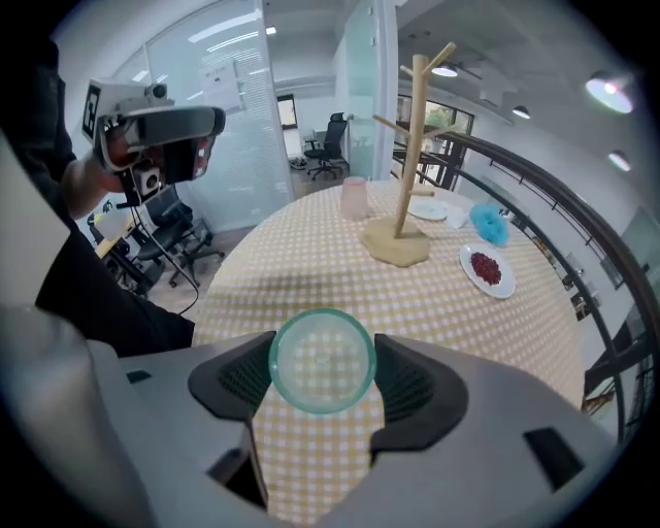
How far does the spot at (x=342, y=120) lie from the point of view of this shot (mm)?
roughly 2186 mm
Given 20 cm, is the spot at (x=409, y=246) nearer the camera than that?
no
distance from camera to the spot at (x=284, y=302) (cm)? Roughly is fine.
roughly 27 cm
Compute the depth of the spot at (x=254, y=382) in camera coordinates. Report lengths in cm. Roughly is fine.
roughly 6 cm
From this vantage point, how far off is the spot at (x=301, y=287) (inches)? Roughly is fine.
roughly 11 in
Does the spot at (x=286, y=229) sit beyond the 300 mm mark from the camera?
yes
